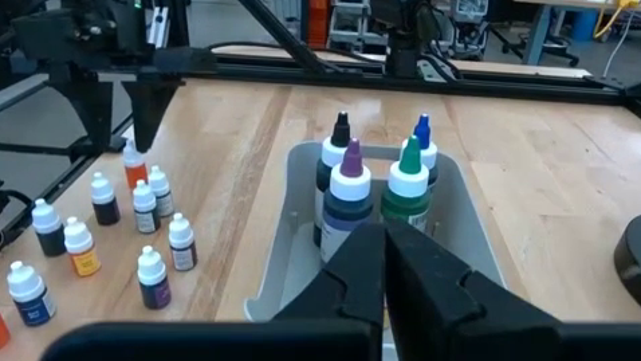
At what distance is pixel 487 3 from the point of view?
201.4 centimetres

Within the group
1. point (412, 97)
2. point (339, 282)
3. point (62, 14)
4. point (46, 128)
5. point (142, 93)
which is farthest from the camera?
point (46, 128)

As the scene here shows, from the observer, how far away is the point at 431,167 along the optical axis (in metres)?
0.32

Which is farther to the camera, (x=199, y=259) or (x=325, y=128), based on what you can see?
(x=325, y=128)

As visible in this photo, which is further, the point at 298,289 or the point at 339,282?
the point at 298,289

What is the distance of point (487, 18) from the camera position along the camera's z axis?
6.716ft

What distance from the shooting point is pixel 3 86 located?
2.62 meters

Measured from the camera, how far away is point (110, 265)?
13.77 inches

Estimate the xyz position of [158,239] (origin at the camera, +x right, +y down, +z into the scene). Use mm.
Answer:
(-136, 49, 376)

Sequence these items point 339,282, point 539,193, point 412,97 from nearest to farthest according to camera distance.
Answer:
1. point 339,282
2. point 539,193
3. point 412,97

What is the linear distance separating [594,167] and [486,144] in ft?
0.42

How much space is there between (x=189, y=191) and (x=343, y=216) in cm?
20.2

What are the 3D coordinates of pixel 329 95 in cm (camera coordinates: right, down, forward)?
(1.4, -12.7, 65.0)

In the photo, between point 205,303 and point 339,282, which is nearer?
point 339,282

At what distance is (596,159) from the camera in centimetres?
52.0

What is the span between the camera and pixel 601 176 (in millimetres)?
487

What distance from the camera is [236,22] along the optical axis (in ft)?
11.20

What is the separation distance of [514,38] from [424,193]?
369.7 centimetres

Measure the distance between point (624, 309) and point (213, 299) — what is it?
1.016 feet

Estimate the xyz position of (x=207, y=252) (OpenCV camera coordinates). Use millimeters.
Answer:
(-92, 59, 364)

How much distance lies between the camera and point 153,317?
1.017 feet

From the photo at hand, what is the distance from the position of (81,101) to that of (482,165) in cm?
42.3

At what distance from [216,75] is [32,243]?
0.39 metres
